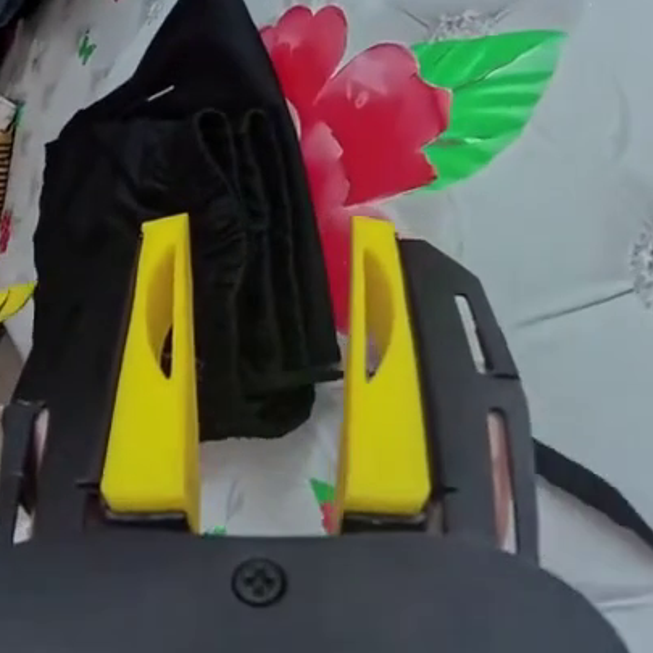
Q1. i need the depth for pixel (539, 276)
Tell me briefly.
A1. 0.142 m from the camera.

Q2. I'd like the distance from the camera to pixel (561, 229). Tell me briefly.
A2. Around 0.135 m.

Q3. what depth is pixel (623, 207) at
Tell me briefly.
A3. The camera is 0.122 m from pixel (623, 207).

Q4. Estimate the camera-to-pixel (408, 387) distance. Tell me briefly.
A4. That's 0.079 m.

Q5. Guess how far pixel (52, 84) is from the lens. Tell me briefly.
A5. Depth: 0.436 m.

